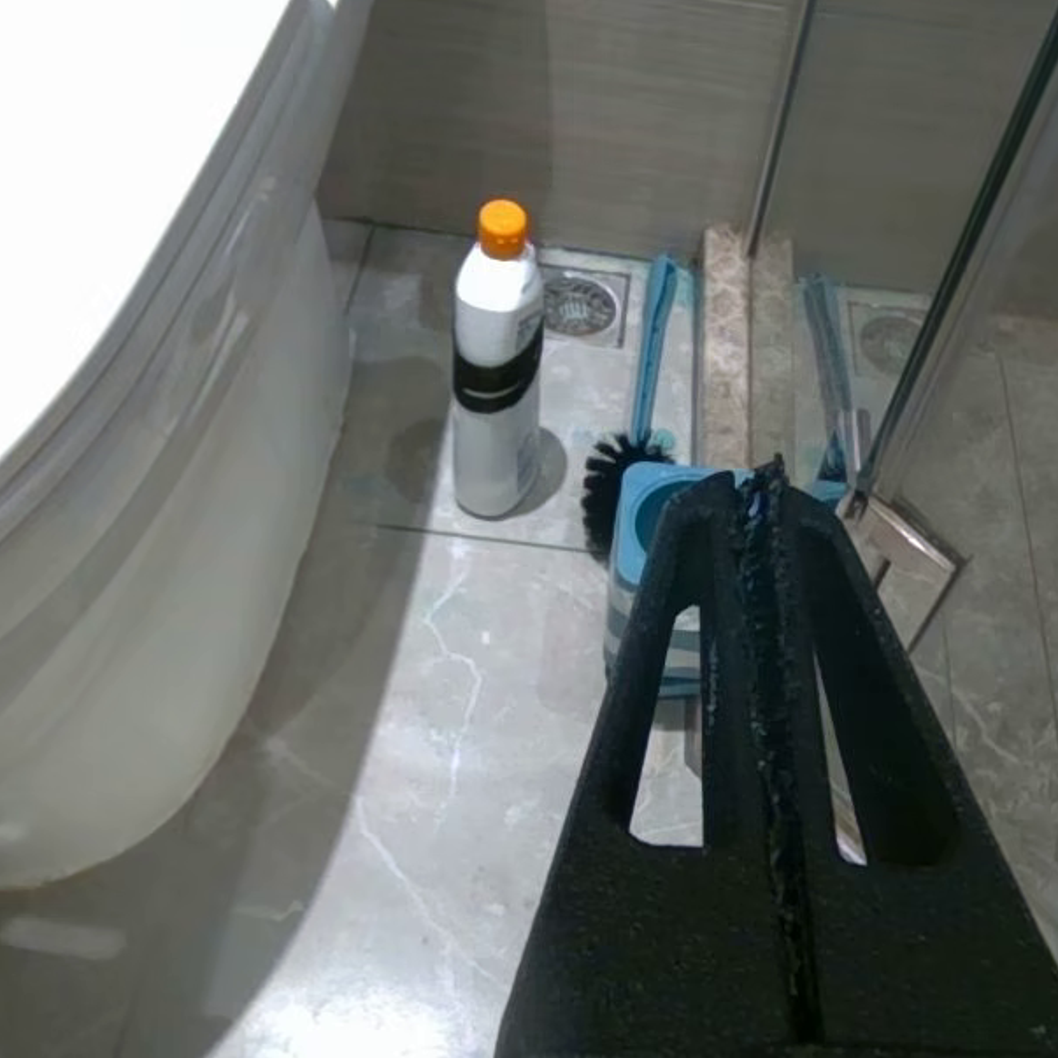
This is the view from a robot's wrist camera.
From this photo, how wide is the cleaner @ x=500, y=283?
2.3 inches.

